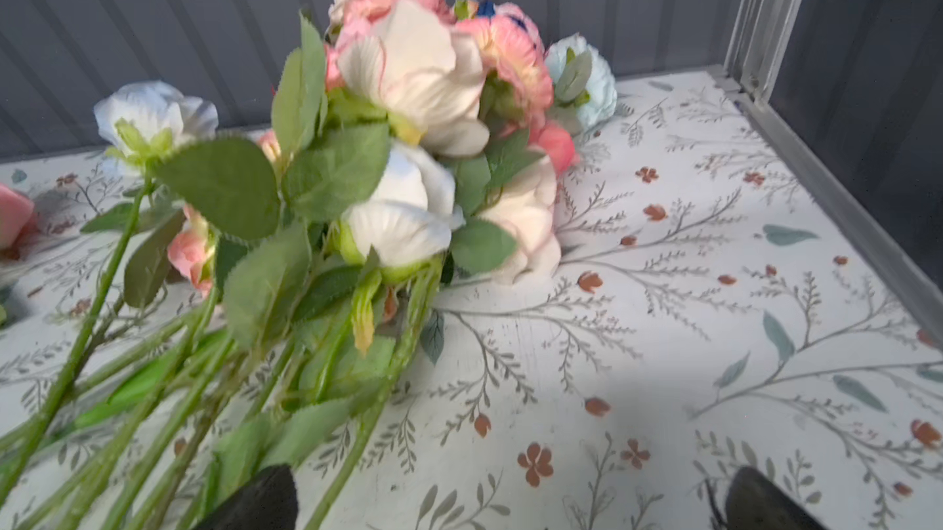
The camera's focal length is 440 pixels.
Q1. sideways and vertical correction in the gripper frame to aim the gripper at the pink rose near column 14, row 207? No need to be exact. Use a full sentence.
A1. Move the gripper 37 cm to the left and 4 cm down.

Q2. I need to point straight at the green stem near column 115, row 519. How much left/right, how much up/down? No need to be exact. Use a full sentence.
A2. Before approaching the green stem near column 115, row 519, the arm must first move 17 cm to the left and 10 cm down.

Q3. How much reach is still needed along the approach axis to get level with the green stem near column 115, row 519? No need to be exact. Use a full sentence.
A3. The forward distance from the fingertips along the gripper's pointing direction to the green stem near column 115, row 519 is 6 cm.

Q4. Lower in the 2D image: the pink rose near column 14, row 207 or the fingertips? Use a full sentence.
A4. In the 2D image, the fingertips appear lower than the pink rose near column 14, row 207.

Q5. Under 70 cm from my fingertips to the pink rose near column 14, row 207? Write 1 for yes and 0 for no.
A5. 1

